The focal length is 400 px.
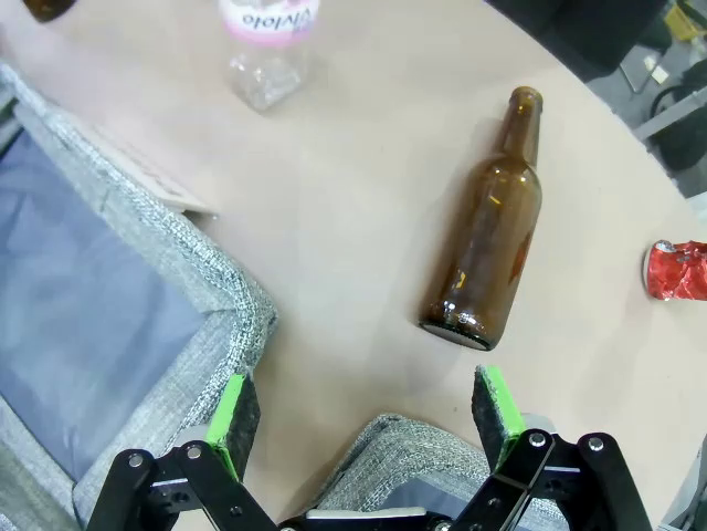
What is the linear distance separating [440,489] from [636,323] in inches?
8.71

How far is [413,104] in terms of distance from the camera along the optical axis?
0.282 meters

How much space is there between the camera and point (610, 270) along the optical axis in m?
0.290

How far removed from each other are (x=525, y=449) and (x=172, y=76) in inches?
12.42

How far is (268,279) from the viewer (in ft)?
0.822

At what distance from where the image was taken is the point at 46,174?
22.5 cm

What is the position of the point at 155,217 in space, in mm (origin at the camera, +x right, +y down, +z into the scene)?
(-80, -23, 146)

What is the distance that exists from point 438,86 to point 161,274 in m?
0.244

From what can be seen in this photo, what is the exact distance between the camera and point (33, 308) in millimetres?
212

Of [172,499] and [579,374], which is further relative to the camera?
[579,374]

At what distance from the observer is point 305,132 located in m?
0.266

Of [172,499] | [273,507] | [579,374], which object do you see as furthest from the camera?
[579,374]

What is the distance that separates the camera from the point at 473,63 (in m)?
0.296

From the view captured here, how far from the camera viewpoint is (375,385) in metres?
0.252

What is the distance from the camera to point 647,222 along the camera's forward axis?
30.5 centimetres

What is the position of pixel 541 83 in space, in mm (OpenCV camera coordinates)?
(169, -171, 305)

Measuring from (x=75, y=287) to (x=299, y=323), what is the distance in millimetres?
154

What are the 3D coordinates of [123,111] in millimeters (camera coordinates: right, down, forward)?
(-174, -122, 249)

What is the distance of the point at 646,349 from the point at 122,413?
41.7 cm

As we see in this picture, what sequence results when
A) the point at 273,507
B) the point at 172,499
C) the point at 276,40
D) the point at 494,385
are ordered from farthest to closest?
the point at 273,507 > the point at 276,40 > the point at 494,385 > the point at 172,499

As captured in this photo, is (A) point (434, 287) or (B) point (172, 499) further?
(A) point (434, 287)

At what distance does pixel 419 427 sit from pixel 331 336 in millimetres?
80
